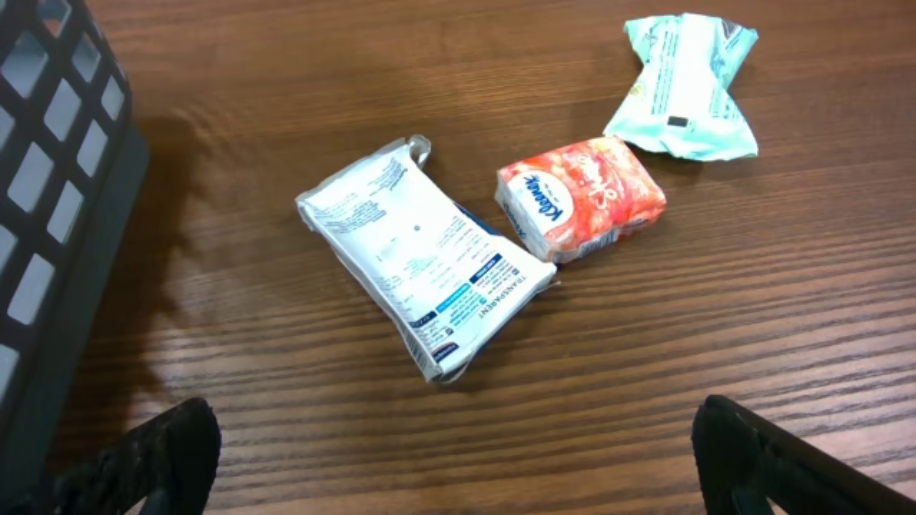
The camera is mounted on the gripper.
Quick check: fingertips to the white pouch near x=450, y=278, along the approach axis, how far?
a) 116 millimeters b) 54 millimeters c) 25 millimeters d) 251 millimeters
a
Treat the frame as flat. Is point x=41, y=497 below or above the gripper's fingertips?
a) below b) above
a
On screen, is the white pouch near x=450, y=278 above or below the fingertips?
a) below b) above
b
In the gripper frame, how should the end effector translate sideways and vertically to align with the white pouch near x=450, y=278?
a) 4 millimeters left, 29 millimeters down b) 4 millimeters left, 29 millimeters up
a
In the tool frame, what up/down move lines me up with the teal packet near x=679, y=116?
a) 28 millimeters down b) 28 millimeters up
b
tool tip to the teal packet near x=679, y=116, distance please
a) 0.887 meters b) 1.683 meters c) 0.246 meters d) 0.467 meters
c
